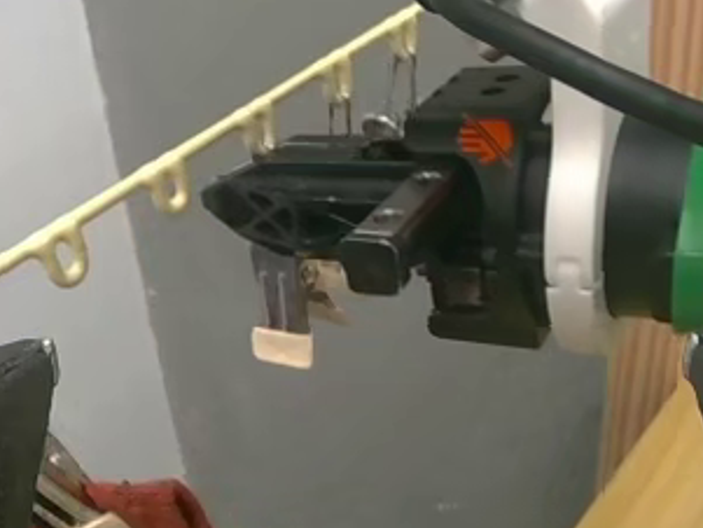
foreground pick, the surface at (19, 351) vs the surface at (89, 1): the surface at (19, 351)
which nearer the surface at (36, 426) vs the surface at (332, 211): the surface at (36, 426)
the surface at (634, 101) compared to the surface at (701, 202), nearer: the surface at (634, 101)
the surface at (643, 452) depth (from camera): 474 mm
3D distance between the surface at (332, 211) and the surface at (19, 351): 132 mm
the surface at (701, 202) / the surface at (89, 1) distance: 879 mm
